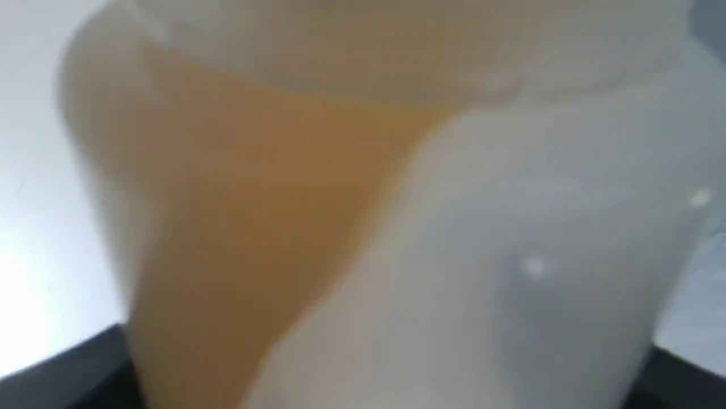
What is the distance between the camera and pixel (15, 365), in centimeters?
33.8 centimeters
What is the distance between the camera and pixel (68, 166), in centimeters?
26.7 centimeters
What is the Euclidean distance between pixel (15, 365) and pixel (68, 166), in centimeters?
16.6 centimeters
